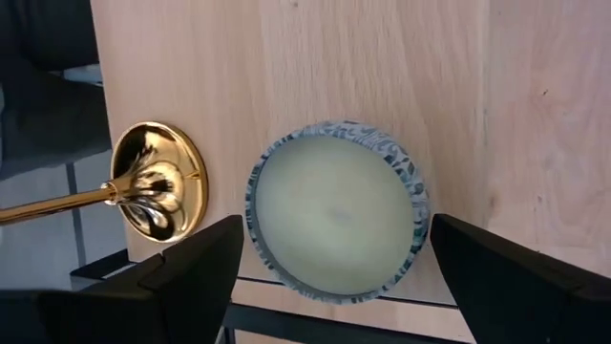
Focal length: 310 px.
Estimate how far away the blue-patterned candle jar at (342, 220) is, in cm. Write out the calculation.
Physical span ≈ 5.6 cm
Endpoints: (298, 130), (379, 294)
Span in the image = √((379 − 298)² + (294 − 130)²) = 183 px
Distance = focal length × physical span / span in the image = 310 × 5.6 / 183 = 9.5 cm
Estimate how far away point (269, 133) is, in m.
0.142
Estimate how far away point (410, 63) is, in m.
0.115
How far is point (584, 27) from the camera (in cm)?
20.5
